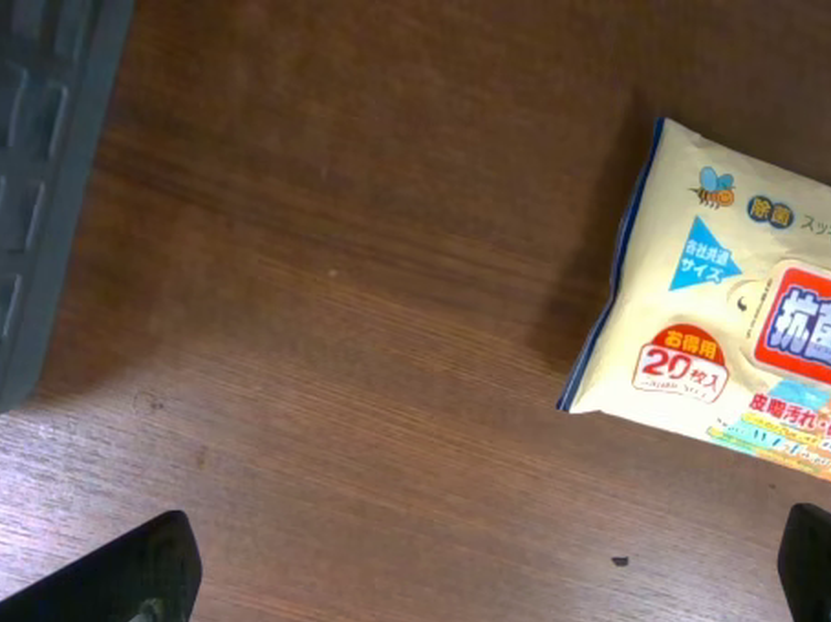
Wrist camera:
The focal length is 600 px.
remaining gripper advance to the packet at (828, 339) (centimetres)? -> 15.6cm
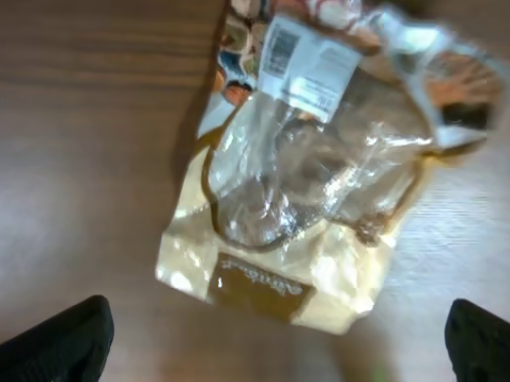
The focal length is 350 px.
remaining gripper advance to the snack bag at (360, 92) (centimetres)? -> 10.7cm
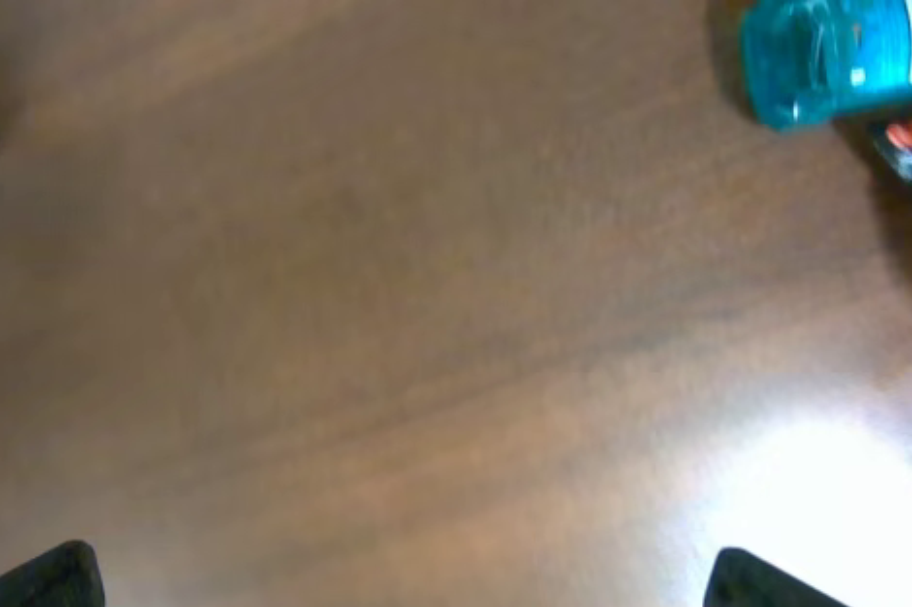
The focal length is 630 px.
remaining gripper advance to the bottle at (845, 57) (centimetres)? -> 30.8cm
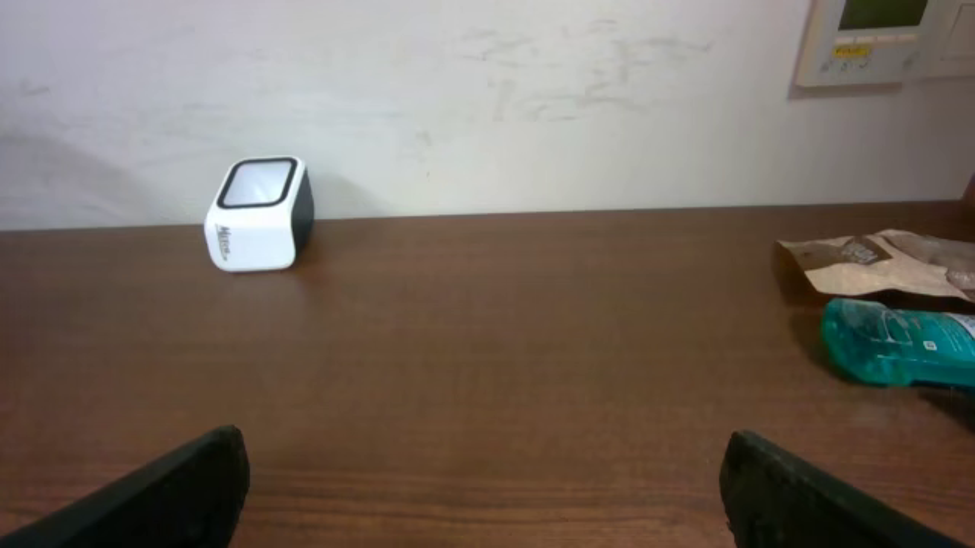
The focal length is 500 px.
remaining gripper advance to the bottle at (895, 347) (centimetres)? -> 20.3cm
